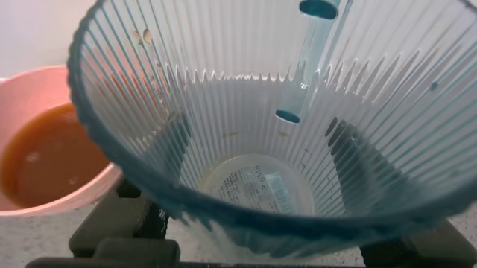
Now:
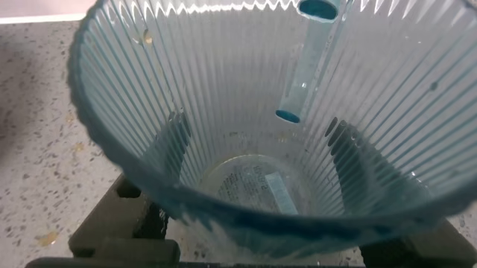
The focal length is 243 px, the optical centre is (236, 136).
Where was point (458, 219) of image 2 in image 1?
hidden
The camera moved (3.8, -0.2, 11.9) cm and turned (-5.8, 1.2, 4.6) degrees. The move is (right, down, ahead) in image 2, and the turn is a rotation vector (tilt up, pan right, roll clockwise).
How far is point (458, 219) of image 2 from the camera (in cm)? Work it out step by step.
In image 1: hidden, so can't triangulate
Depth by eye ~ 14.9 cm
